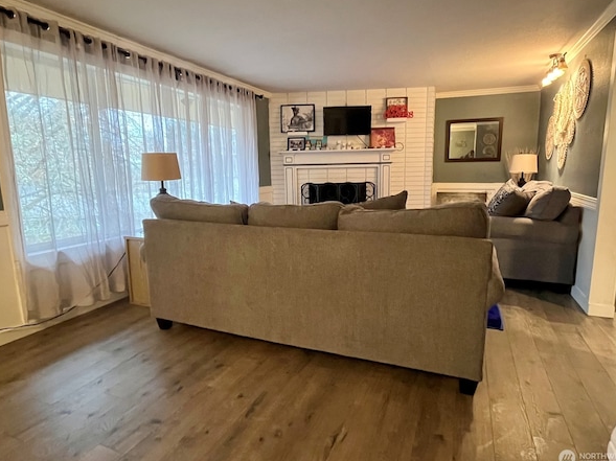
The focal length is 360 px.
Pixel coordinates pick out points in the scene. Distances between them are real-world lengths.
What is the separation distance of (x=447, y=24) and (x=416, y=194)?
305cm

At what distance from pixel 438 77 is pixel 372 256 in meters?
3.95

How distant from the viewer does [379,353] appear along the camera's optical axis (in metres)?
2.01

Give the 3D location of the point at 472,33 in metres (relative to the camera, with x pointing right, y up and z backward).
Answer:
(1.46, 1.75, -3.20)

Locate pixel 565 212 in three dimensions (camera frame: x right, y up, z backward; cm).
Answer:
(231, 16, -325)

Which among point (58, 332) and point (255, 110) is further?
point (255, 110)

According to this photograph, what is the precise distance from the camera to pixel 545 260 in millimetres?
3296

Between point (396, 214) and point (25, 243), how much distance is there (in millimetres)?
2553

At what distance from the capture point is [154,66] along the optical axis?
352cm

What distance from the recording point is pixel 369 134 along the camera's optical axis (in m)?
5.68

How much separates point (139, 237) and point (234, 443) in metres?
2.17

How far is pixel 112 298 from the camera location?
3.25 m

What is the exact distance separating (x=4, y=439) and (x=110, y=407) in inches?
15.9

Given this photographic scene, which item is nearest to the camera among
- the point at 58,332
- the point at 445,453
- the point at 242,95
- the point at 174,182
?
the point at 445,453

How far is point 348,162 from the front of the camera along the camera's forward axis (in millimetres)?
5672

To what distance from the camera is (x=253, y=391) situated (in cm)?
189

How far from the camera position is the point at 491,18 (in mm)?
2868

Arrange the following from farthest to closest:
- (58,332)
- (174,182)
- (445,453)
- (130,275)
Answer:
(174,182), (130,275), (58,332), (445,453)

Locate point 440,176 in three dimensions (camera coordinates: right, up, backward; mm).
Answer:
(2284, 937, -6208)

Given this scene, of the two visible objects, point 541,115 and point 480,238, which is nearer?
point 480,238

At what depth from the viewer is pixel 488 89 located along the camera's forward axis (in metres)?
5.67

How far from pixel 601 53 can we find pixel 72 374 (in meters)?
4.49

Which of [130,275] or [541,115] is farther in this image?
[541,115]
